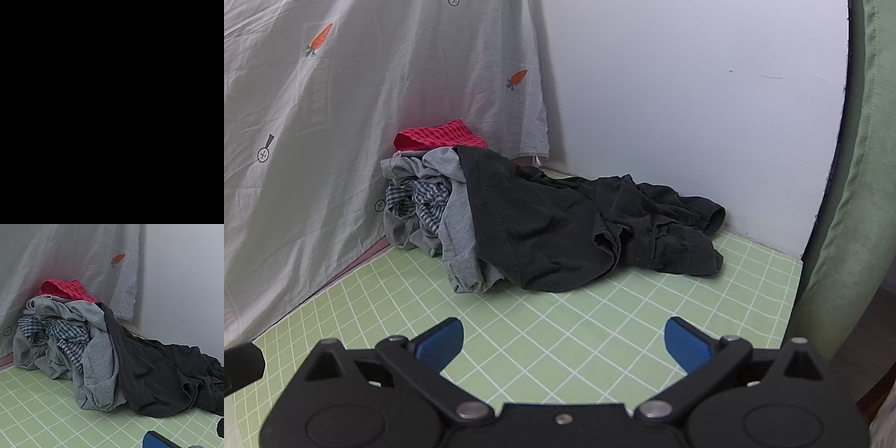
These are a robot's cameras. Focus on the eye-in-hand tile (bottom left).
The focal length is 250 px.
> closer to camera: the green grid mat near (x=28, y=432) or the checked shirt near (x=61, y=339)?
The green grid mat.
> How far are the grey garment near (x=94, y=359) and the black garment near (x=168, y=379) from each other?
About 20.9 centimeters.
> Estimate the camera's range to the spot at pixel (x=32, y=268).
About 60.1 centimeters.
